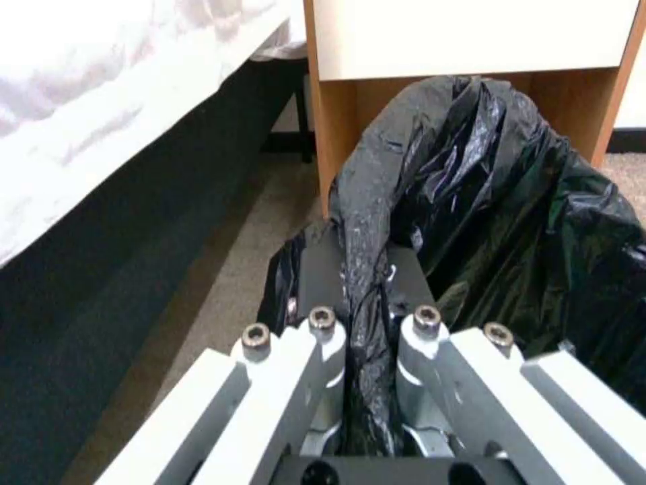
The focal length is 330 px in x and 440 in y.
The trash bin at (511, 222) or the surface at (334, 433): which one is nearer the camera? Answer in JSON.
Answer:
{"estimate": "surface at (334, 433)"}
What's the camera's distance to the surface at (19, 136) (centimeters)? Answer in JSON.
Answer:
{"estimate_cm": 15.8}
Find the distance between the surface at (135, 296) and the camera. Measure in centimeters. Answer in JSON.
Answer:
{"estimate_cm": 29.8}
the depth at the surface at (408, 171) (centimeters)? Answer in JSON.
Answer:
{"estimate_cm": 13.2}
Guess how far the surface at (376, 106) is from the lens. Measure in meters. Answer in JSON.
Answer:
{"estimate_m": 0.776}
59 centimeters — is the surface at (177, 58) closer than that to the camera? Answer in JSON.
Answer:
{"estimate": true}
